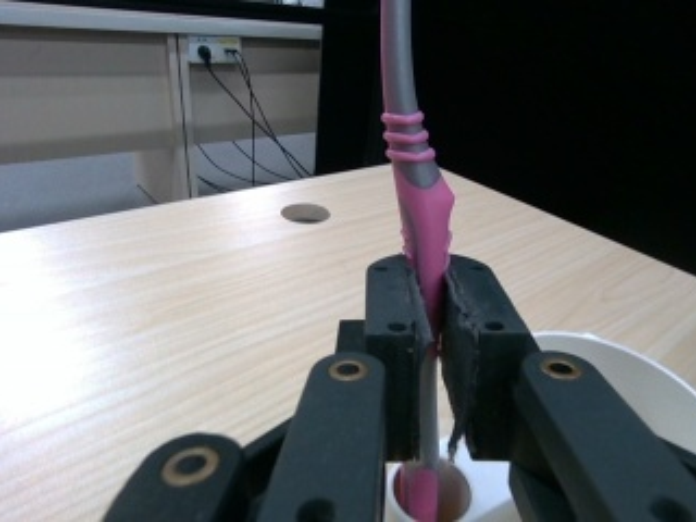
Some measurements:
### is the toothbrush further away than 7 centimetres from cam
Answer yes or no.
yes

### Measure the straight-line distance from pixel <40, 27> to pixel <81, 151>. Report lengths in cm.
31.6 centimetres

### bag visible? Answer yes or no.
no

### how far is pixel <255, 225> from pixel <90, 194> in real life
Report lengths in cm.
181.1 centimetres

